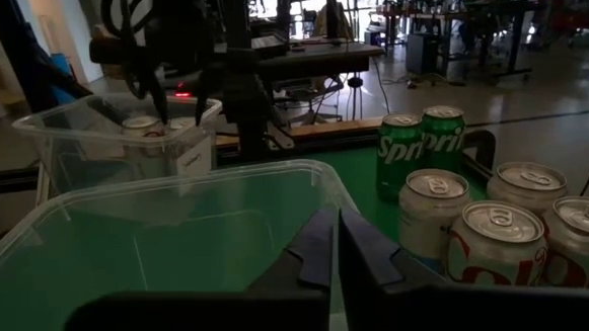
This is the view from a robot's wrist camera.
> Is pixel (341, 68) nearer than 200 cm to the camera or not? Format: JSON
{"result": true}
> how far apart pixel (564, 180) and pixel (452, 162)
Use cm. A rough figure will do. Format: JSON
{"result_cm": 20}
> Which has more distance from the camera: pixel (540, 70) or pixel (486, 172)? Format: JSON
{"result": "pixel (540, 70)"}
> Order pixel (564, 180) and pixel (452, 162) by distance to the camera: which is closest? Format: JSON
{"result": "pixel (564, 180)"}
> Please identify which of pixel (474, 99) and pixel (497, 48) is nearest the camera. Format: JSON
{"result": "pixel (474, 99)"}
